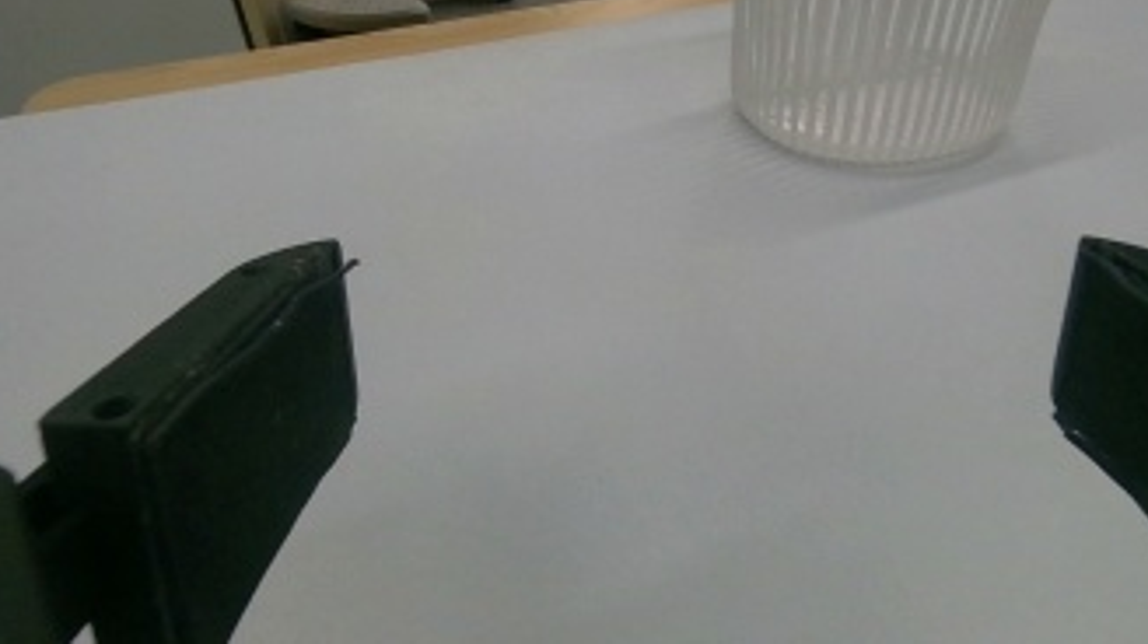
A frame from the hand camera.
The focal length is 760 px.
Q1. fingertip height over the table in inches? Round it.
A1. To bring its tips level with the table, the hand must descend 4 in.

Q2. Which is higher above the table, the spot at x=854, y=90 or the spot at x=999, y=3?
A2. The one that's higher is the spot at x=999, y=3.

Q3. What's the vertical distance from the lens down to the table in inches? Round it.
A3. The lens's height over the table is 7 in.

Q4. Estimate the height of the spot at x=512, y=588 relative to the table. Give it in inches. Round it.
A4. Relative to the table, the height of the spot at x=512, y=588 is 0 in.

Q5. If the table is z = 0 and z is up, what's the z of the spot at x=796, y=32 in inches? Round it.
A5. The spot at x=796, y=32 is 2 in above the table.

